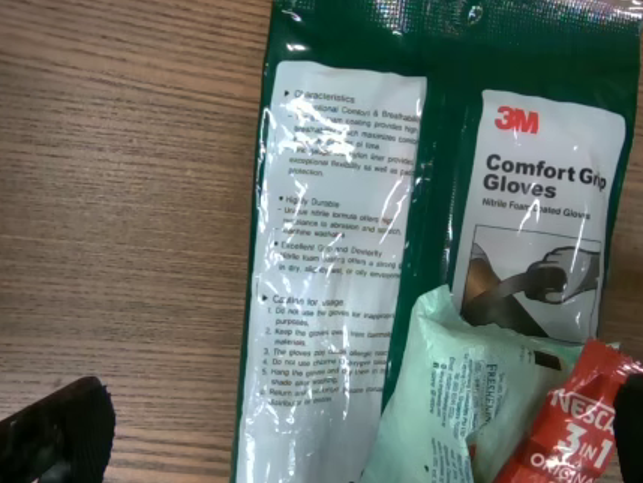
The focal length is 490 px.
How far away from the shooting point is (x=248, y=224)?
0.586 feet

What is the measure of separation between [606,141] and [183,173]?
15.4 cm

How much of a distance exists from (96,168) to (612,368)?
0.174 meters

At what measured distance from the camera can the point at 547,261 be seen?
0.169 metres

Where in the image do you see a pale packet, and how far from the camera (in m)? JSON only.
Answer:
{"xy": [441, 396], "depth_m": 0.141}

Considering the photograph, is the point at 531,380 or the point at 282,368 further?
the point at 282,368

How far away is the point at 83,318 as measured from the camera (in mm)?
179

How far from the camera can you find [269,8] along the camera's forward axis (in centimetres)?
17.1

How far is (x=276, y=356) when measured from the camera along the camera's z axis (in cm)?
16.8

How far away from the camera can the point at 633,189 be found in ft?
0.599

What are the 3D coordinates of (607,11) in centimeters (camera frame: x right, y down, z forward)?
(11.0, -8.8, 17.4)

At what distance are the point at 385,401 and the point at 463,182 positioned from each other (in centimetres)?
8.3

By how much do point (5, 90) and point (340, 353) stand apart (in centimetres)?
14.4

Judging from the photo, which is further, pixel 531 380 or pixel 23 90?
pixel 23 90

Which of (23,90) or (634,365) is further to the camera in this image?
(23,90)

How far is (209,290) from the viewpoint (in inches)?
7.09

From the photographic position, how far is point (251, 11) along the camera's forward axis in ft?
0.562

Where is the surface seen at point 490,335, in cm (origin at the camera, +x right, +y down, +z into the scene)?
(5.2, 2.9, 14.5)
